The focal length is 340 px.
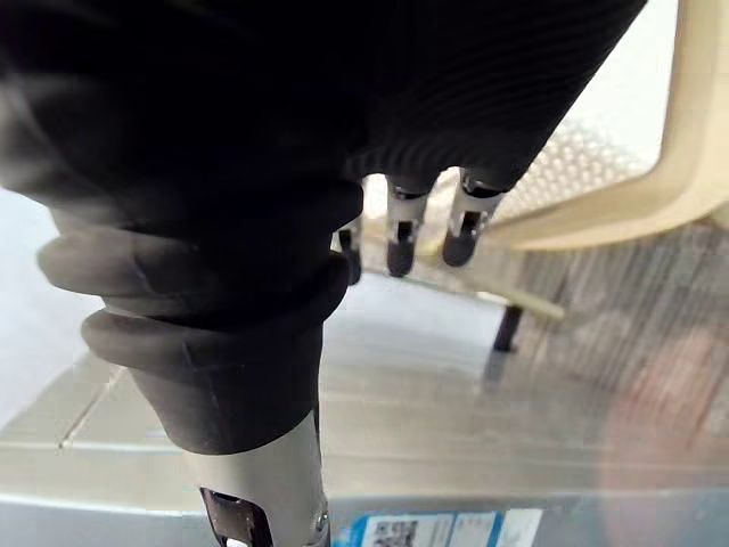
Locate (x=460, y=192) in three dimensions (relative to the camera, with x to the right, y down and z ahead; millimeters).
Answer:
(45, -41, 145)

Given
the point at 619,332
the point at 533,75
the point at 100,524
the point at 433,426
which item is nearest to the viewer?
the point at 533,75

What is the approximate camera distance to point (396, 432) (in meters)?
0.261

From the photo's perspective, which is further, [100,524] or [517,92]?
[100,524]

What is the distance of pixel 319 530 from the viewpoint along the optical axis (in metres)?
0.096

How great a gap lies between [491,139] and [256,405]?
7.7cm

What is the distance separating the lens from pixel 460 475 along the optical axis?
9.23 inches

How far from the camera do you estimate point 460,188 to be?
14.3cm

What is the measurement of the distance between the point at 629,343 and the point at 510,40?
826 millimetres

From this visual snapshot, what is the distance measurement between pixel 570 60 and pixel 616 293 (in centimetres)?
83.8

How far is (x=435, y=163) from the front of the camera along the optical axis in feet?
0.288

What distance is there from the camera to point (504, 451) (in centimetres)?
27.5

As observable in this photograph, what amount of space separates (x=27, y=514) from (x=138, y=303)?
16.3 centimetres

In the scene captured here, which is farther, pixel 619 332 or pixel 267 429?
pixel 619 332

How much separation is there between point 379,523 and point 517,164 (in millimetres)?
204

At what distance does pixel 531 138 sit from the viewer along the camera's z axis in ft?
0.265

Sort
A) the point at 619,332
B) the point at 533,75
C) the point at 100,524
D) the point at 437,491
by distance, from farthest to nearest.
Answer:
the point at 619,332, the point at 437,491, the point at 100,524, the point at 533,75

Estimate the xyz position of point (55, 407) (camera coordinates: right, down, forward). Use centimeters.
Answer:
(-17.8, 7.1, 20.2)

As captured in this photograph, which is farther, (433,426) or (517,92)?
(433,426)

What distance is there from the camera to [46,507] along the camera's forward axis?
14.3 cm

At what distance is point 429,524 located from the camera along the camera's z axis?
21.3cm

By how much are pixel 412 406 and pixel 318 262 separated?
0.907 ft

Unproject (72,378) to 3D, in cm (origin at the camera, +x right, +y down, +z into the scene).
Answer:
(-19.2, 6.2, 23.2)
